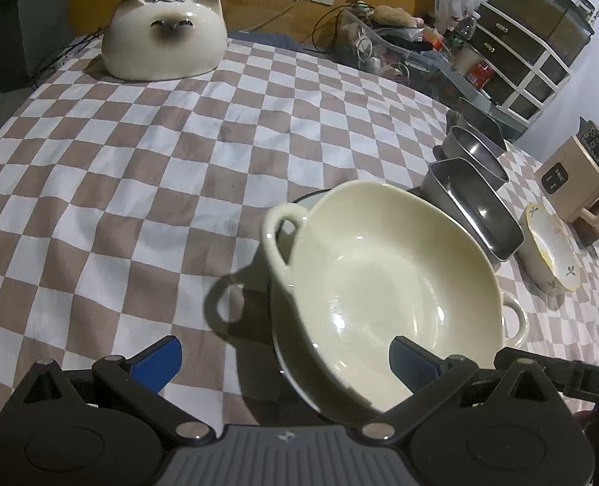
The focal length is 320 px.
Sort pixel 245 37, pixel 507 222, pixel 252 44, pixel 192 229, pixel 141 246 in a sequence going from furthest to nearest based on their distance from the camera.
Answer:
pixel 245 37 > pixel 252 44 > pixel 507 222 > pixel 192 229 > pixel 141 246

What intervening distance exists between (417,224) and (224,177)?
176 mm

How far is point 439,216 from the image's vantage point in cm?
25.2

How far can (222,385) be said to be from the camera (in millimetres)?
183

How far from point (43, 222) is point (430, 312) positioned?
1.118 feet

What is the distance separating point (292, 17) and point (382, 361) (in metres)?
1.186

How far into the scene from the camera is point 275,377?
19.6 cm

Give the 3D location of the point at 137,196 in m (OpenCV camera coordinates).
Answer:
(-0.137, -0.042, 0.243)

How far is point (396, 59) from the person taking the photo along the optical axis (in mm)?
811

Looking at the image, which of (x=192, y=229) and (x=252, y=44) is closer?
(x=192, y=229)

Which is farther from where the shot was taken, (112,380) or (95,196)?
(95,196)

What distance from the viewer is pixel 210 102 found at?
0.343 meters

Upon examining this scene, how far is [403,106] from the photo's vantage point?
0.496 metres

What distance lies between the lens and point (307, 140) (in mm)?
349

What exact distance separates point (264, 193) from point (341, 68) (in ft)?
1.218

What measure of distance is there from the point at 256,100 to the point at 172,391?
0.340 meters

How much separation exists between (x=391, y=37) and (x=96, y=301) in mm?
1090

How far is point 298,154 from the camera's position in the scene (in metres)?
0.329

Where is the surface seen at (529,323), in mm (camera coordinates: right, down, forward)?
(286, 92, 305)

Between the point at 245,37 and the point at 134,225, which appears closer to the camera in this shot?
the point at 134,225

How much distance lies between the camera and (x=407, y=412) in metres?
0.064

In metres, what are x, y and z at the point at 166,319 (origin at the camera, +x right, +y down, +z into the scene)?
(-0.090, 0.051, 0.196)

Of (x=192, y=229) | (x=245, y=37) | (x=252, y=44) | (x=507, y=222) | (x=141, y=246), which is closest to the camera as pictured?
(x=141, y=246)
